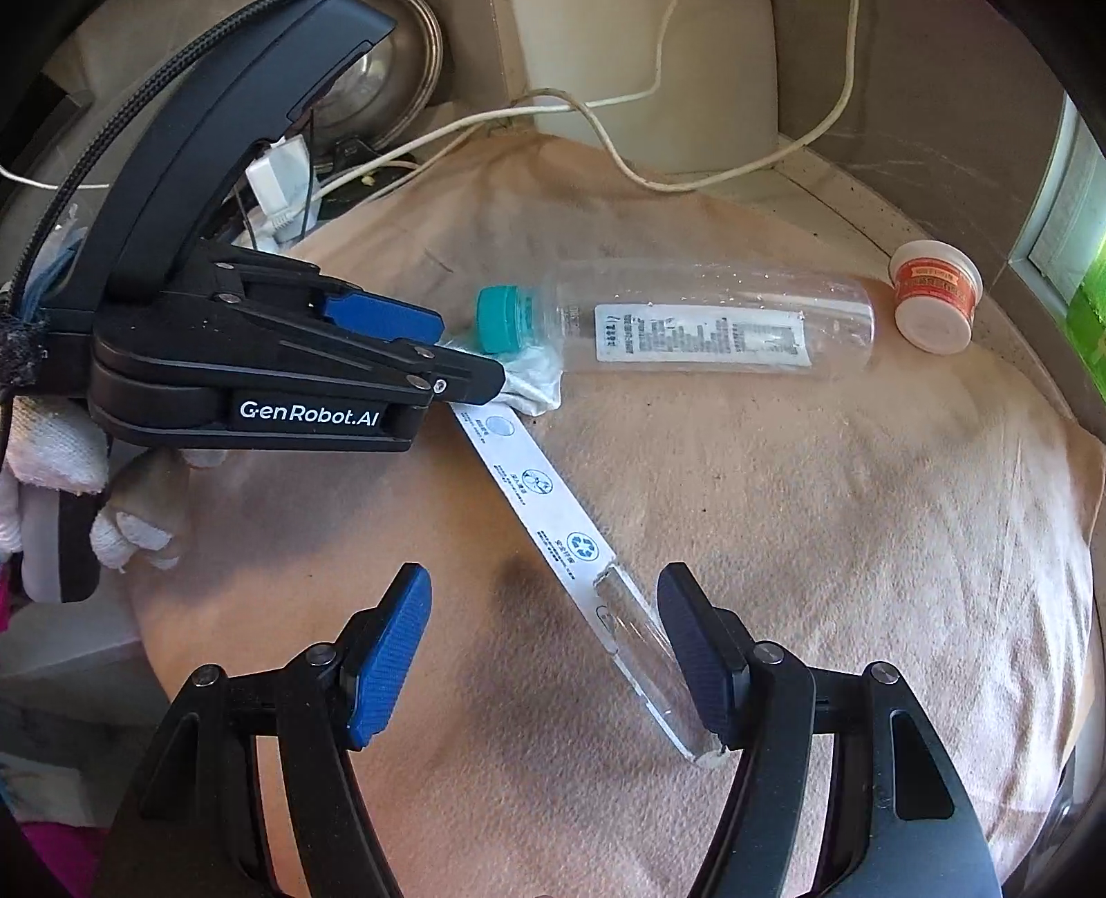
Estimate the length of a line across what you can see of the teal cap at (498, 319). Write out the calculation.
Real size ≈ 1.9 cm
Endpoints: (475, 319), (518, 319)
Size in pixels = 518 - 475 = 43 px
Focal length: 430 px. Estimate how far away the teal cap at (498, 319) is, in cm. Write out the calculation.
Distance = focal length × real size / size in pixels = 430 × 1.9 / 43 = 19.0 cm
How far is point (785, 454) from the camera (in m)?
0.169
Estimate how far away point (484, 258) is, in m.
0.256
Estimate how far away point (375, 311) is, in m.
0.160
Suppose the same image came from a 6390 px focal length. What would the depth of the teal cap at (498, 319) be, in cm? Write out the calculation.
Distance = focal length × real size / size in pixels = 6390 × 1.9 / 43 = 282.3 cm
